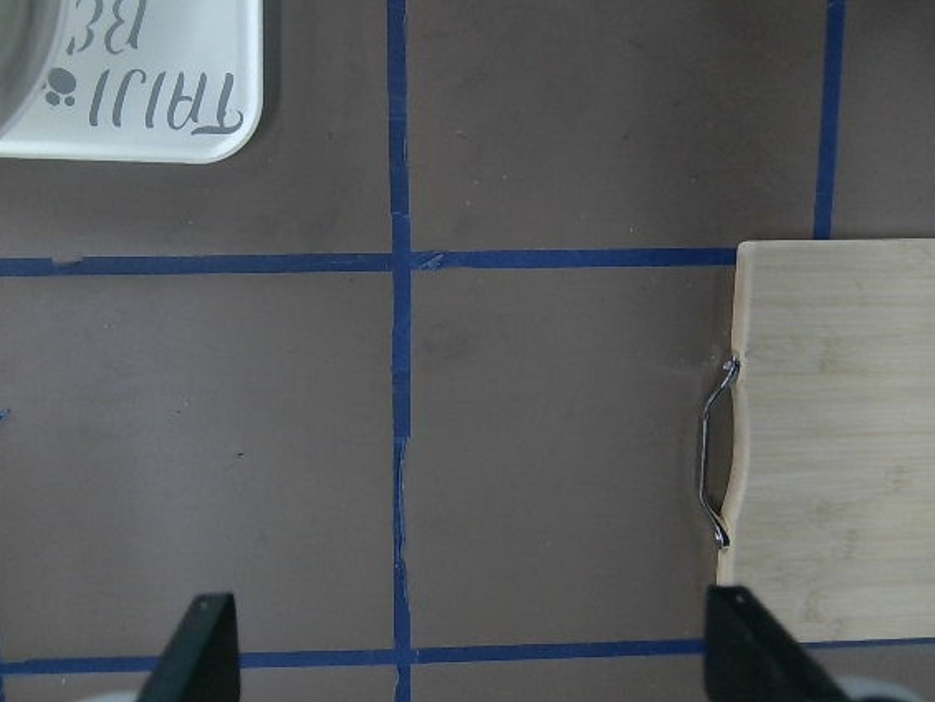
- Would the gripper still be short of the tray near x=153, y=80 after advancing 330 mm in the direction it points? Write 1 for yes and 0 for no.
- 0
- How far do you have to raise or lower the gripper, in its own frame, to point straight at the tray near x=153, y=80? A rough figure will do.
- Up by 17 cm
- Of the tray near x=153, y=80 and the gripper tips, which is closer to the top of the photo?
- The tray near x=153, y=80
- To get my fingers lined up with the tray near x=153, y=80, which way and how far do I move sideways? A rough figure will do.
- Left by 15 cm
